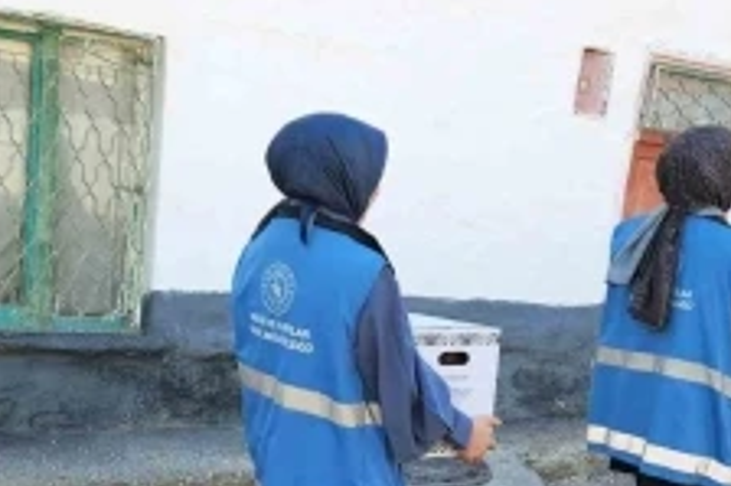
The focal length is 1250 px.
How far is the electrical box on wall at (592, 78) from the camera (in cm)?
646.9
